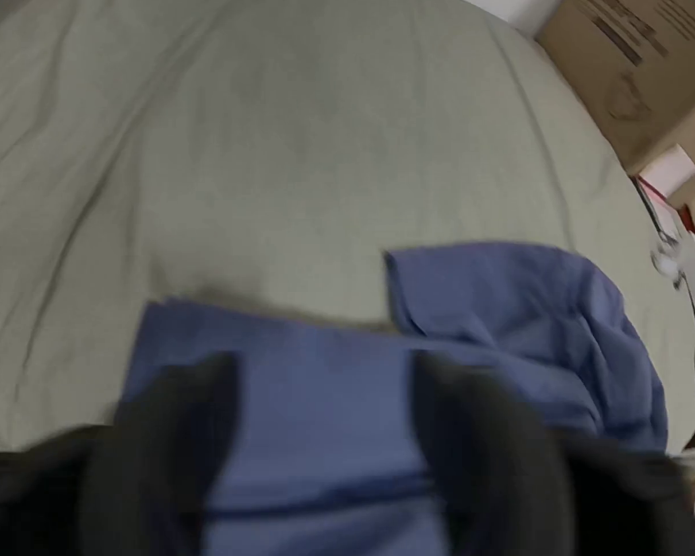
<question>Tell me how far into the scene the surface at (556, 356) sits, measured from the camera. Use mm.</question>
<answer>Approx. 253mm.</answer>
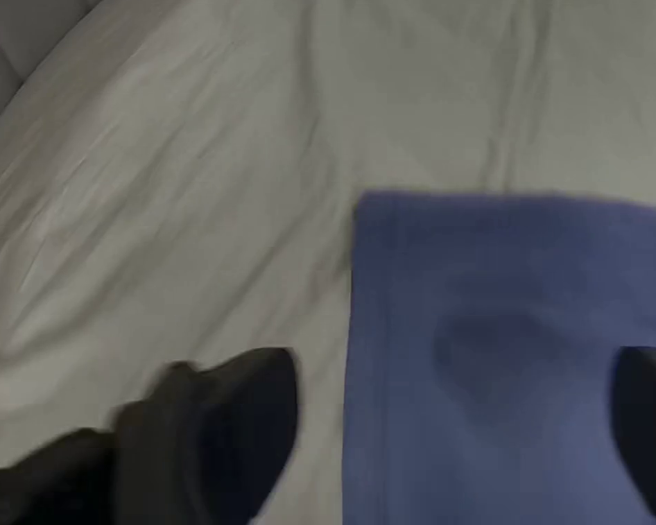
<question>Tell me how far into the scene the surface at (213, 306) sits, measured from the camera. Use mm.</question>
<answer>Approx. 200mm.</answer>
